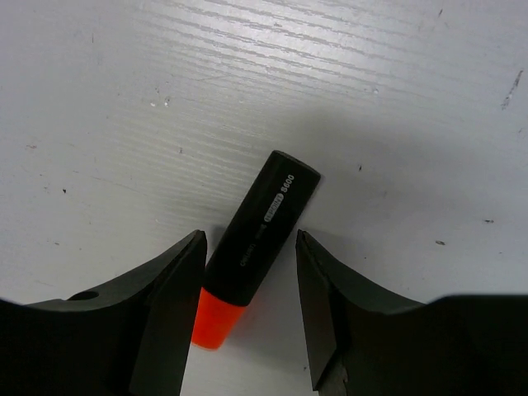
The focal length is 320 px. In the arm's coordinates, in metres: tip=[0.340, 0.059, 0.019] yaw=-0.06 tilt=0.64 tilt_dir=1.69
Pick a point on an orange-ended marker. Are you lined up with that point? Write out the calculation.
Orange-ended marker: at (262, 216)
Spot straight below the gripper: (250, 238)
Error right in the image ≈ 0.006 m
Error up in the image ≈ 0.011 m
Image right, in the arm's axes = (cos(yaw), sin(yaw)) = (cos(-0.06), sin(-0.06)) = (0.998, -0.060)
Image up, in the arm's axes = (-sin(yaw), cos(yaw)) = (0.060, 0.998)
Move = error right * image right + error up * image up = 0.006 * (0.998, -0.060) + 0.011 * (0.060, 0.998) = (0.007, 0.011) m
Goal = tip + move = (0.340, 0.059) + (0.007, 0.011) = (0.347, 0.070) m
Length of the move = sqrt(0.007^2 + 0.011^2) = 0.013 m
Lined up (within 0.02 m)? 0.013 < 0.02, so yes
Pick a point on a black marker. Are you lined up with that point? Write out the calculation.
Black marker: at (252, 247)
Spot straight below the gripper: (250, 238)
Error right in the image ≈ 0.001 m
Error up in the image ≈ -0.003 m
Image right, in the arm's axes = (cos(yaw), sin(yaw)) = (cos(-0.06), sin(-0.06)) = (0.998, -0.060)
Image up, in the arm's axes = (-sin(yaw), cos(yaw)) = (0.060, 0.998)
Move = error right * image right + error up * image up = 0.001 * (0.998, -0.060) + (-0.003) * (0.060, 0.998) = (0.001, -0.003) m
Goal = tip + move = (0.340, 0.059) + (0.001, -0.003) = (0.341, 0.056) m
Length of the move = sqrt(0.001^2 + (-0.003)^2) = 0.003 m
Lined up (within 0.02 m)? 0.003 < 0.02, so yes
